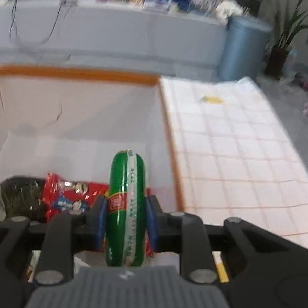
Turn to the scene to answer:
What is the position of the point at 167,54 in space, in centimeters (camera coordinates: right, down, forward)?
(9.2, -60.0, 151.5)

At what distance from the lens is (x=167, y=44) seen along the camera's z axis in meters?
1.464

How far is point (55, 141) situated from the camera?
1.163 ft

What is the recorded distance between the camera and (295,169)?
15.89 inches

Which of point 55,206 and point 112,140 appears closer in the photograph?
point 55,206

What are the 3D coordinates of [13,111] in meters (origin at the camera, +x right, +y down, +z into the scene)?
(-0.189, -0.056, 0.316)

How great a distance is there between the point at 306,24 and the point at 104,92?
2.009m

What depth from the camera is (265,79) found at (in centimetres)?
162.8

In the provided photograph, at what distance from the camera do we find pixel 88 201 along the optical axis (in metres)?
0.263

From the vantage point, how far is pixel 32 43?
1.374 meters

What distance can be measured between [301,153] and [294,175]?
879mm

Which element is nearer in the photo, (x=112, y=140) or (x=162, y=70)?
(x=112, y=140)

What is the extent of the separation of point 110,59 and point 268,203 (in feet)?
4.420

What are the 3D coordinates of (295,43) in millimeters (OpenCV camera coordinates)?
(1162, -855, 1748)

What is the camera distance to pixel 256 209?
331 millimetres

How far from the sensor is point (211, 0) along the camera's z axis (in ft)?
4.651

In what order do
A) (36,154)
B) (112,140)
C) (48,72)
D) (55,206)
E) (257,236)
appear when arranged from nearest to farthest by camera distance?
(257,236) < (55,206) < (48,72) < (36,154) < (112,140)

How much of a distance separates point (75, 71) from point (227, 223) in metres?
0.261

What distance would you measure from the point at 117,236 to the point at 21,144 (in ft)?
0.933

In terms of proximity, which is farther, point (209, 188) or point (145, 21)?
point (145, 21)

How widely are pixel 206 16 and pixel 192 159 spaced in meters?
1.355

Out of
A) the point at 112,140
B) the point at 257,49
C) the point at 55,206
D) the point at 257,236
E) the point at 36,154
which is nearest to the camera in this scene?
the point at 257,236

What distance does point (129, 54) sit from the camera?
1497 mm
